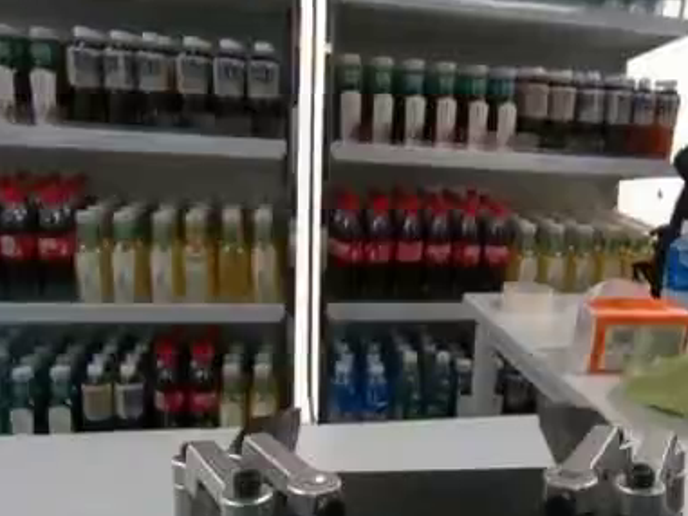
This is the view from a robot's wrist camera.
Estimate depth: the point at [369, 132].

1.38m.

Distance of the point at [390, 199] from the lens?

1.46m.

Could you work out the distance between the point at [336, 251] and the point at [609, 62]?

1.01m.

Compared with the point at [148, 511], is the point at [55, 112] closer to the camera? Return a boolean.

False

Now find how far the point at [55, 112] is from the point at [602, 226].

1.26m.

